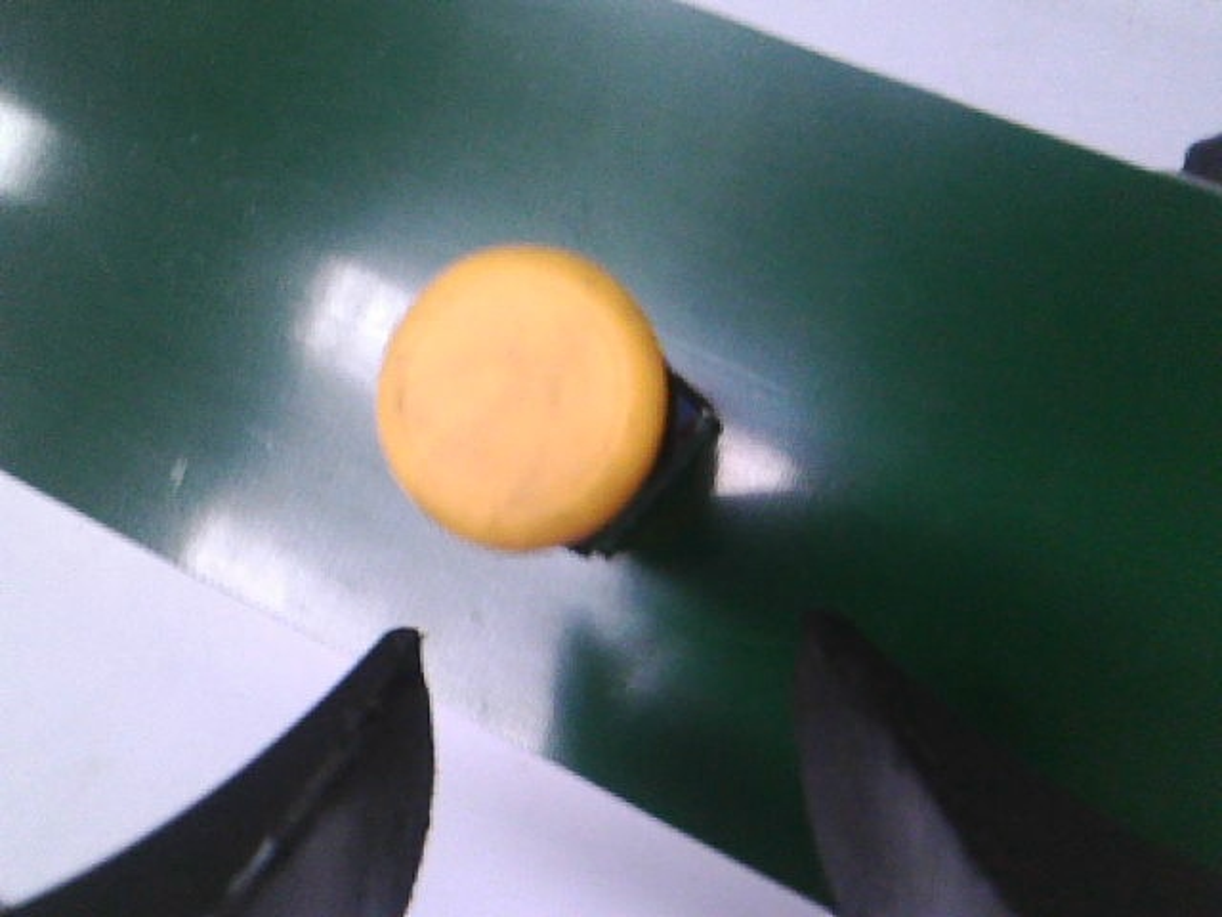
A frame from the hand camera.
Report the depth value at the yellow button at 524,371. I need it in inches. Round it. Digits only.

4

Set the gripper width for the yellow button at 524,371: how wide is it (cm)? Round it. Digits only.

3

